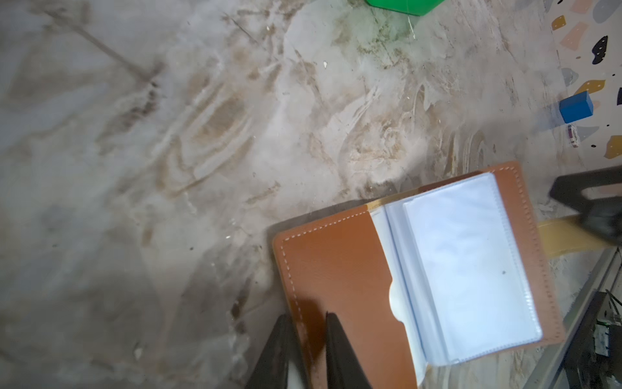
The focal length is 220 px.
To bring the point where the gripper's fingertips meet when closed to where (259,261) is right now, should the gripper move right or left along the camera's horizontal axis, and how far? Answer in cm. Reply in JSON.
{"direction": "left", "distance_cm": 2.1}

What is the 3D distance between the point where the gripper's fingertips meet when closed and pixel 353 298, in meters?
0.03

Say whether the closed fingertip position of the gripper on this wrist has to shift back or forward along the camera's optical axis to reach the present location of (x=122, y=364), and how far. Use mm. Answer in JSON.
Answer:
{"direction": "back", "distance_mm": 24}

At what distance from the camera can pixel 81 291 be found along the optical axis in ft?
0.23

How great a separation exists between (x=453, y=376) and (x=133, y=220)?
206mm

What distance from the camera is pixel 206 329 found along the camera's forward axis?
0.276 ft

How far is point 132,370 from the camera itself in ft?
0.24

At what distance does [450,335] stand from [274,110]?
0.490 ft

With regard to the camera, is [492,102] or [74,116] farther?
[492,102]

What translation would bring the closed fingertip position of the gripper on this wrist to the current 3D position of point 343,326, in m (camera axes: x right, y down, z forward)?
(0.017, 0.005, 0.008)

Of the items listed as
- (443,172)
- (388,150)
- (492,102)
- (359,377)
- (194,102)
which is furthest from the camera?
(492,102)

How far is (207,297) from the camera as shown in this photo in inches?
3.37

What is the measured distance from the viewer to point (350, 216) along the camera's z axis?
114 millimetres

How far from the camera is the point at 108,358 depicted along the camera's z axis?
0.07 metres

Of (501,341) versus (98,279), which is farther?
(501,341)

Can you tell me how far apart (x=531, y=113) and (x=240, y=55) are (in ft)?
1.30

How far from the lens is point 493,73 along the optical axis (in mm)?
257

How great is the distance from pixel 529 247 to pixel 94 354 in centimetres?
20.6

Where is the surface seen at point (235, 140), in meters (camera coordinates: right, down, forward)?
(-0.033, -0.026, 0.099)

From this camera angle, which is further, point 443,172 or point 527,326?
point 443,172

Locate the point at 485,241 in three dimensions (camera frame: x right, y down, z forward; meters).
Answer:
(0.102, 0.021, 0.124)

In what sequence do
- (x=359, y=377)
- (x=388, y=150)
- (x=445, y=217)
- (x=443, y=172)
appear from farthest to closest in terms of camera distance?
(x=443, y=172), (x=388, y=150), (x=445, y=217), (x=359, y=377)

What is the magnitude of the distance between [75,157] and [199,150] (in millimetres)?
37

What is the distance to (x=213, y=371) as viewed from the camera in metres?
0.08

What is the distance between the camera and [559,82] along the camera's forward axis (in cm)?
40.1

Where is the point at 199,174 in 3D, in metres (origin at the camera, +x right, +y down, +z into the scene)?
(-0.045, -0.010, 0.090)

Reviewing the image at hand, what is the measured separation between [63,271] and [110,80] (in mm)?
63
